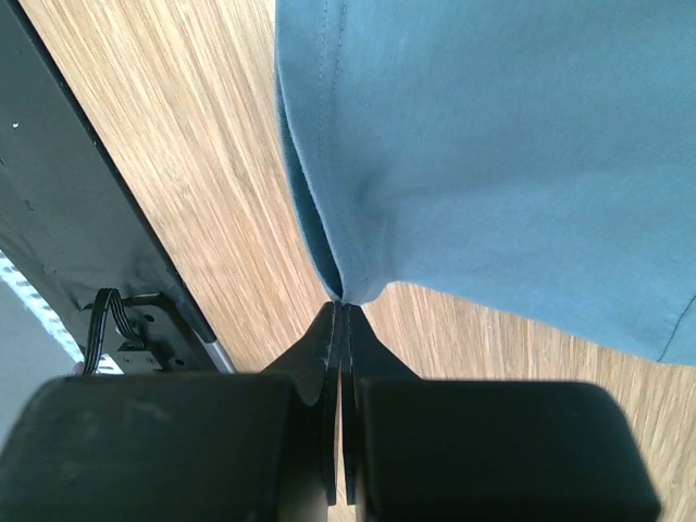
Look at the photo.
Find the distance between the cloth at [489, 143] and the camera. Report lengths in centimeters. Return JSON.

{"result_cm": 16.9}

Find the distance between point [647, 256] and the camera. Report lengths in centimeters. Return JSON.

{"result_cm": 18.2}

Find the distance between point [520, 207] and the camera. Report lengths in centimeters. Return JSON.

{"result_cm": 18.2}

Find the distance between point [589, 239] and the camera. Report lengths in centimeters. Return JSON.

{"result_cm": 18.4}

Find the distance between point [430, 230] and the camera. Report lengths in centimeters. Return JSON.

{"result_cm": 19.5}

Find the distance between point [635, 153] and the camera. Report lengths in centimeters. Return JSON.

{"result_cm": 16.1}

